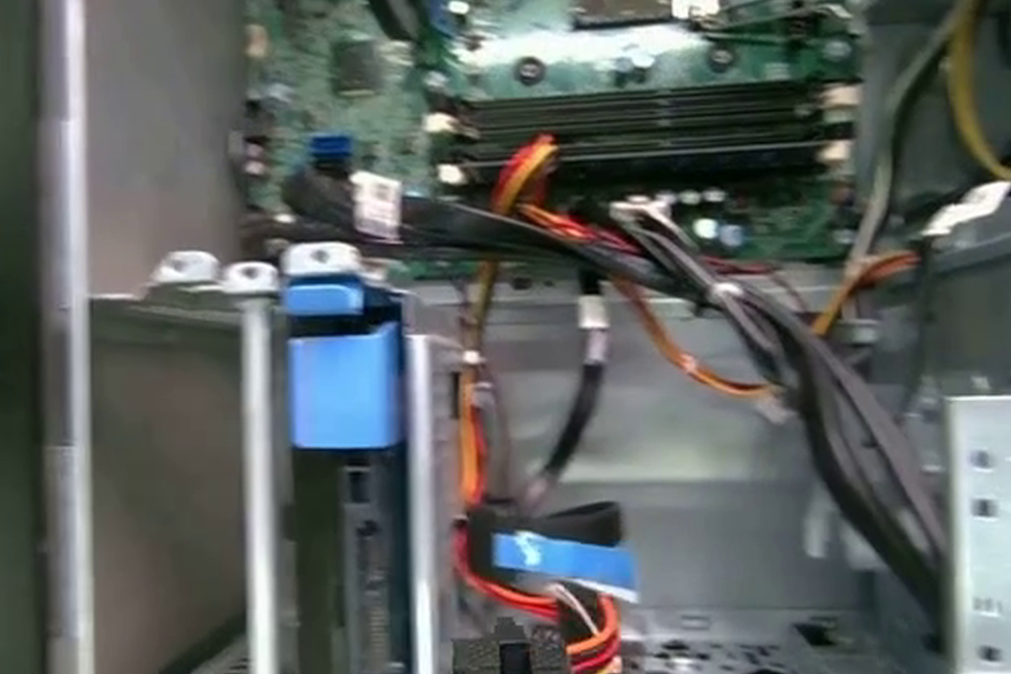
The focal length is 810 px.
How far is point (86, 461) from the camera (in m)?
0.188
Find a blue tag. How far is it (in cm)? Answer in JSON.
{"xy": [599, 567], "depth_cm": 20.7}
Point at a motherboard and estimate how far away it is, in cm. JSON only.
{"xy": [654, 15], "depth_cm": 31.5}
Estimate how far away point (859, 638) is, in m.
0.310
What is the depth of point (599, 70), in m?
0.320
